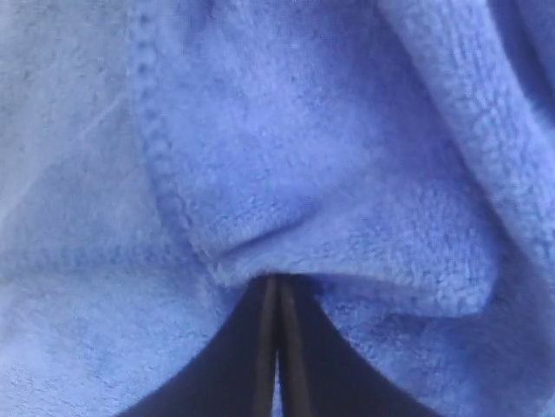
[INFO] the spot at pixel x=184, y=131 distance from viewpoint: 10cm
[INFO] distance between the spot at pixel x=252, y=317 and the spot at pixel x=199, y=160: 4cm
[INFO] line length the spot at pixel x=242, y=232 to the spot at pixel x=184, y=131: 3cm
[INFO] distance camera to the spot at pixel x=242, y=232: 10cm
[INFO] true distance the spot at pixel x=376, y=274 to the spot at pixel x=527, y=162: 4cm
